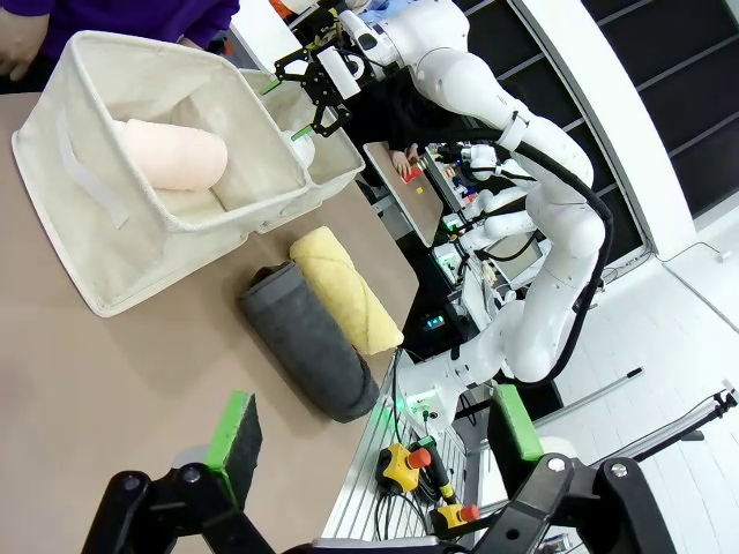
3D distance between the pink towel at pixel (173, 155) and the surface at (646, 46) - 491.6 centimeters
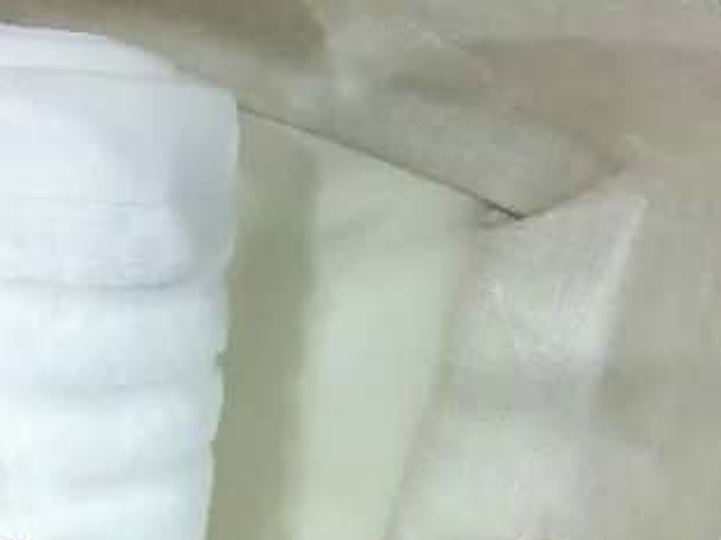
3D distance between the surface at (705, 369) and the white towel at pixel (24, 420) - 12.7 centimeters
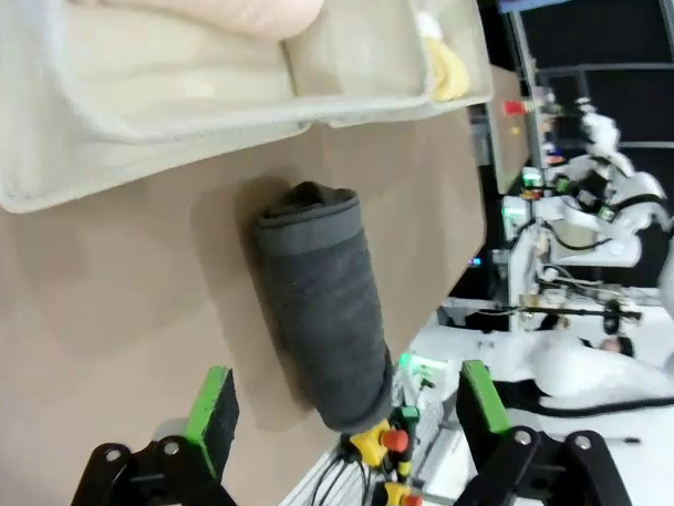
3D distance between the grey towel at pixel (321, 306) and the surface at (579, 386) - 64.1 centimeters
